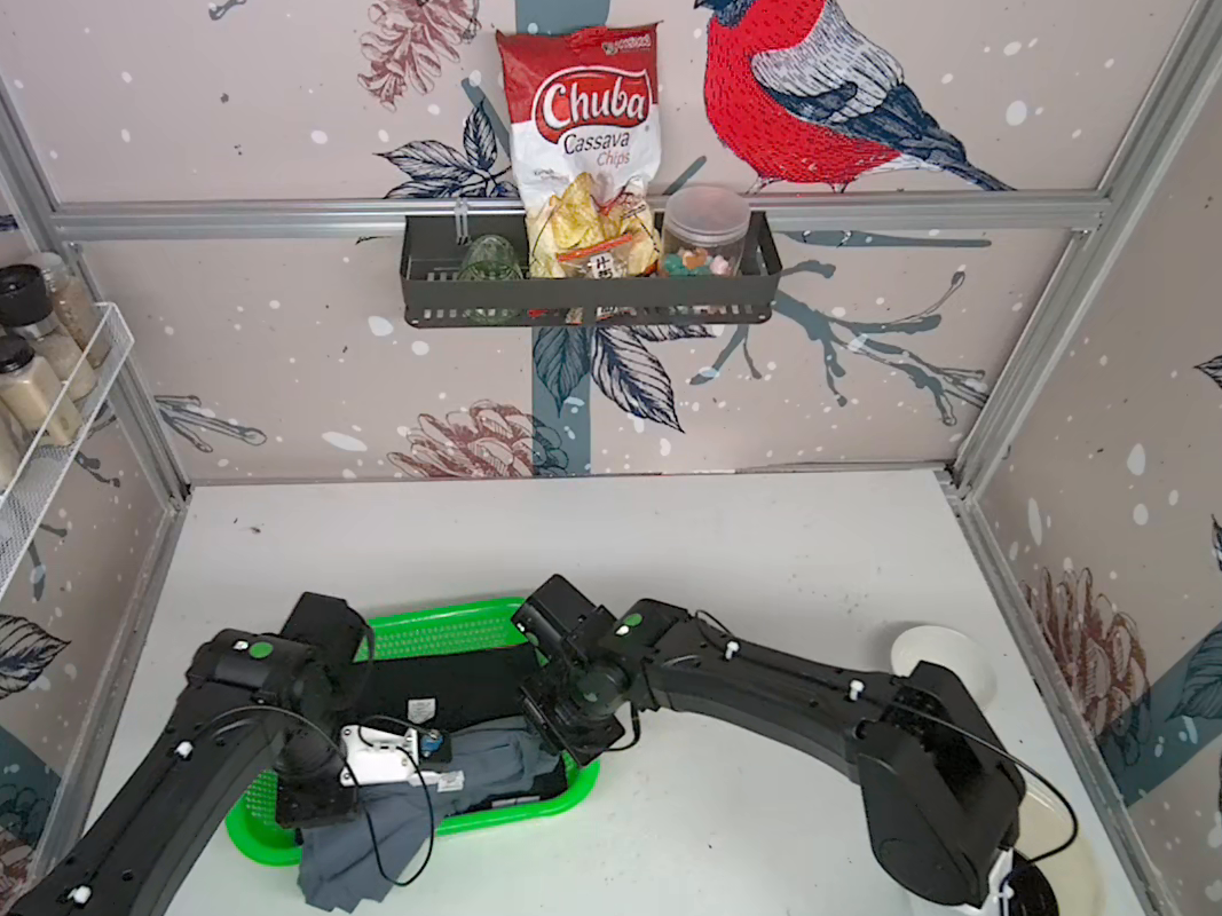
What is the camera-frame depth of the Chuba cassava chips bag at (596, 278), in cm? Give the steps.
Real size ≈ 14.3 cm
Edge pixels: (531, 279), (661, 277)
Apparent size = √((661 - 531)² + (279 - 277)²) = 130 px
Focal length ≈ 830 px
Depth = focal length · real size / apparent size = 830 · 14.3 / 130 = 91.3 cm
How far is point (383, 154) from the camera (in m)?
0.932
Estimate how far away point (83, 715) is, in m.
1.037
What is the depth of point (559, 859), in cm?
88.0
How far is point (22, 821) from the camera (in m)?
0.920
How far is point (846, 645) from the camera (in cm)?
103.9
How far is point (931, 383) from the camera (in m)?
1.194
